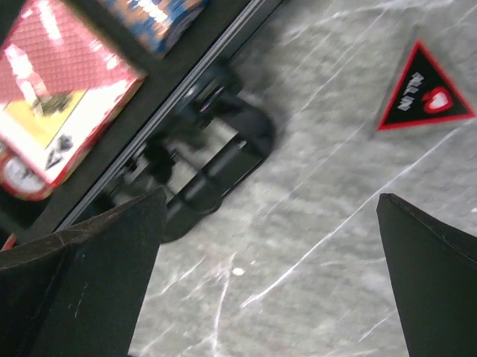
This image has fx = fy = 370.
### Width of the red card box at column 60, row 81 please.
About 68 mm.

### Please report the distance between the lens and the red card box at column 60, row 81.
About 188 mm.

